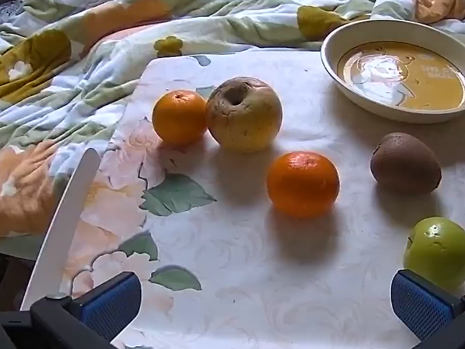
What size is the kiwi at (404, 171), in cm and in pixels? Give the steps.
Actual size ~ 4.9 cm
Opposite edges: (394, 193), (420, 140)
Size in pixels = sqrt((420 - 394)**2 + (193 - 140)**2) = 59 px
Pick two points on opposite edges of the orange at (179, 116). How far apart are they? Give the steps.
Actual size ~ 5.6 cm
Opposite edges: (179, 89), (179, 147)
Size in pixels = 147 - 89 = 58 px
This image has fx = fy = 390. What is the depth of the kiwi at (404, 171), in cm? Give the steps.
Depth = focal length * actual size / size in pixels = 390 * 4.9 / 59 = 32.4 cm
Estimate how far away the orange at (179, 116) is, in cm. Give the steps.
Depth = focal length * actual size / size in pixels = 390 * 5.6 / 58 = 37.7 cm
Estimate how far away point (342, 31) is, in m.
0.445
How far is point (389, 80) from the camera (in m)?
0.416
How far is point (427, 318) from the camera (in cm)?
11.1
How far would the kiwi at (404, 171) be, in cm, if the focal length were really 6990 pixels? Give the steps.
Depth = focal length * actual size / size in pixels = 6990 * 4.9 / 59 = 580.5 cm
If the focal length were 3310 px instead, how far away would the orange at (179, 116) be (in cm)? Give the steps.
Depth = focal length * actual size / size in pixels = 3310 * 5.6 / 58 = 319.6 cm
